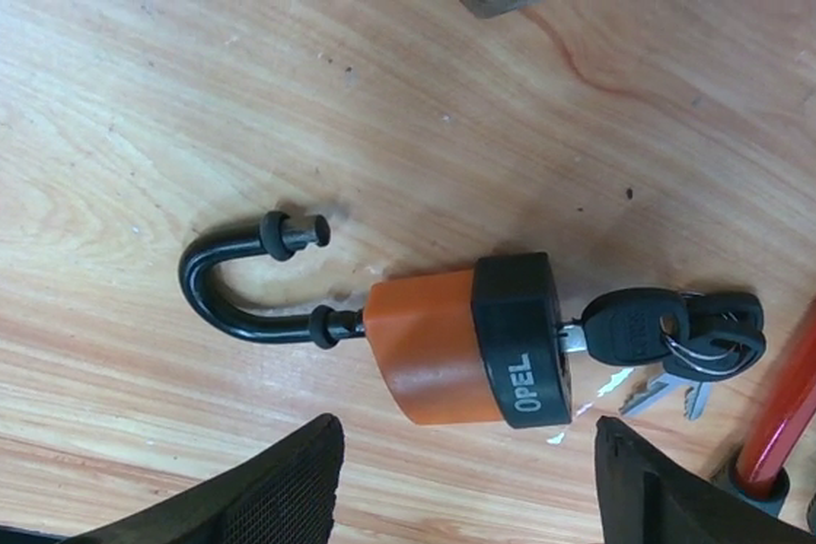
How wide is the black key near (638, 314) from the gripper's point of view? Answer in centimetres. 2.4cm
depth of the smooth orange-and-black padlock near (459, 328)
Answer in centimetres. 13.4cm
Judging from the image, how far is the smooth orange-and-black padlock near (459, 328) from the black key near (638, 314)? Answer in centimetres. 3.9cm
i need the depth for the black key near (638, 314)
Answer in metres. 0.137m
